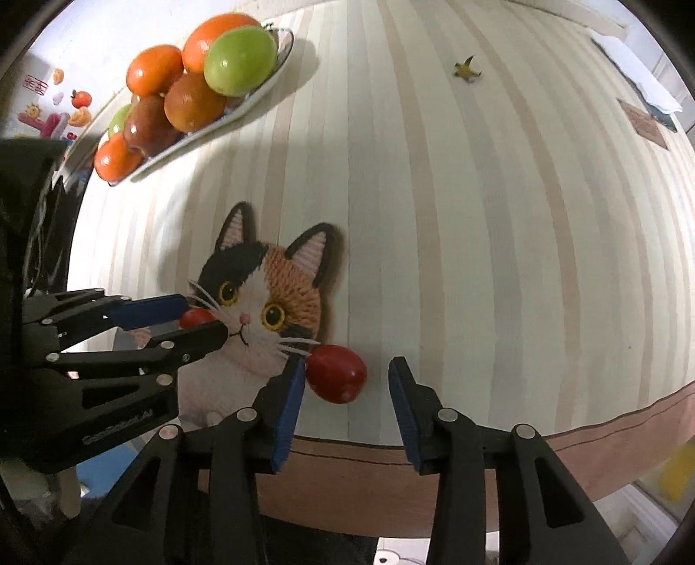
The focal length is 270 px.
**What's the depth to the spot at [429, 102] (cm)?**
14.3

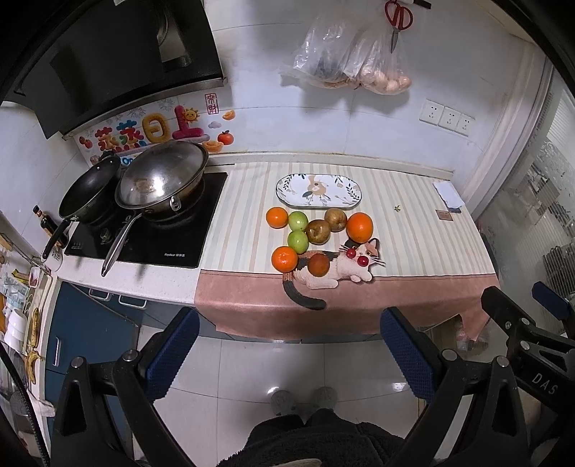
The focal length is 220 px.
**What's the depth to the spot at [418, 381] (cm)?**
6.4

